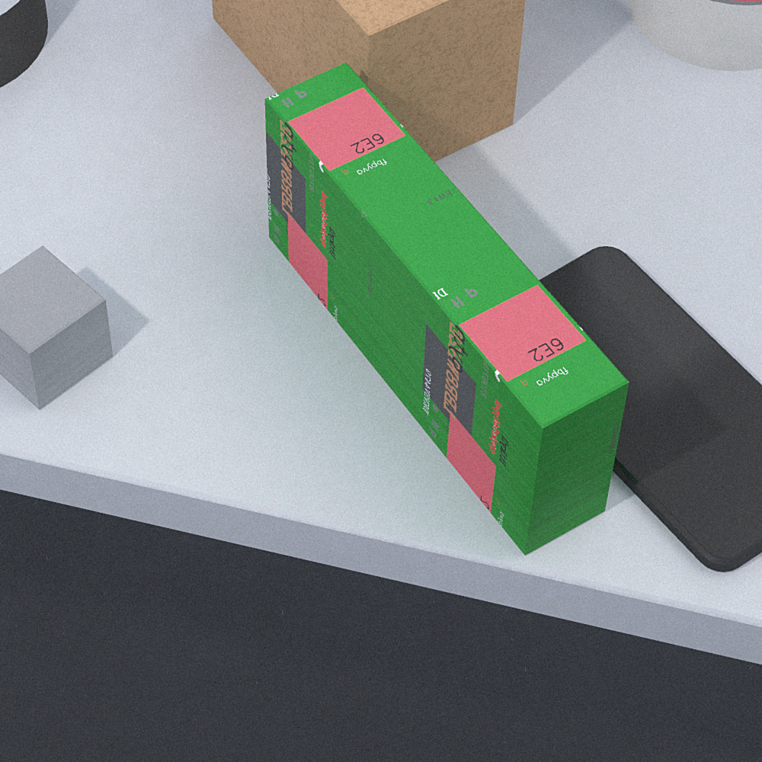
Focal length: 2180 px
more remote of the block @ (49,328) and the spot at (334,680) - The spot at (334,680)
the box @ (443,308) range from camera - 78.3 cm
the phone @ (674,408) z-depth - 85.2 cm
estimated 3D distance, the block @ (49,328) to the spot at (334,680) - 74.4 cm
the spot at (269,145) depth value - 86.1 cm
